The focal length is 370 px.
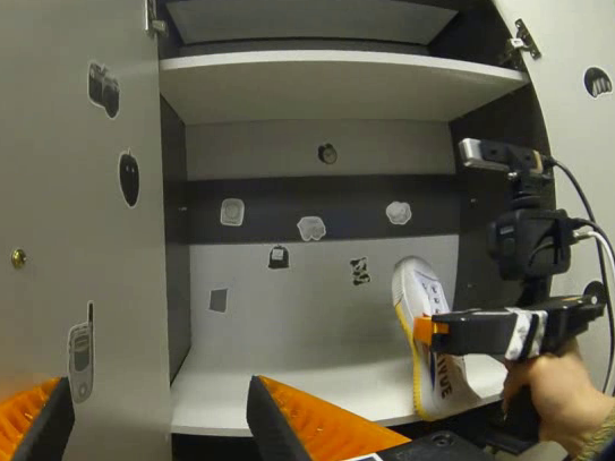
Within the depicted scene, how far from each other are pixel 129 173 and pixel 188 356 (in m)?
0.442

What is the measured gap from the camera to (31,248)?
0.113m

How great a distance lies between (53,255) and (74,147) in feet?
0.216

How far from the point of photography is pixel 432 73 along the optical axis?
0.397 m

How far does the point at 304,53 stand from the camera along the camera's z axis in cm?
35.4

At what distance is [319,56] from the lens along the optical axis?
0.356 metres

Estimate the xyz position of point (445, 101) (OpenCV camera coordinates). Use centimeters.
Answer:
(23.5, -21.3, 51.0)

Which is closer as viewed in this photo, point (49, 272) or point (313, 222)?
point (49, 272)

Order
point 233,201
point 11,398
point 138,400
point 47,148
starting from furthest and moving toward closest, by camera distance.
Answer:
point 233,201 > point 138,400 > point 47,148 > point 11,398

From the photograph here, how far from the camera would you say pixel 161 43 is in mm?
348

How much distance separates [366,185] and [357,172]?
2.8cm

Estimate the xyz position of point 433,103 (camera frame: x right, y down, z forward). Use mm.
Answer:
(218, -214, 525)

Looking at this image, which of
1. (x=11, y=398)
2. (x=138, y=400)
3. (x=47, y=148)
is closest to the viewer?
(x=11, y=398)

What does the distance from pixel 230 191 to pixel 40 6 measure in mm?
463

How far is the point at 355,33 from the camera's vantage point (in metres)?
0.587

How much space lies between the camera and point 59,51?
128mm

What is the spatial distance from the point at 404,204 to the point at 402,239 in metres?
0.068

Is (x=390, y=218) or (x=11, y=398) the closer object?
(x=11, y=398)

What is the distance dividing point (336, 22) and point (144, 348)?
62.2 cm

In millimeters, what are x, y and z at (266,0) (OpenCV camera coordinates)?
(-22, -388, 449)

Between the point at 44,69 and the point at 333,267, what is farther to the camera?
the point at 333,267

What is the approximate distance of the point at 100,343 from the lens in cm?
18.1

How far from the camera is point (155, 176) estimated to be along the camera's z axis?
309 mm
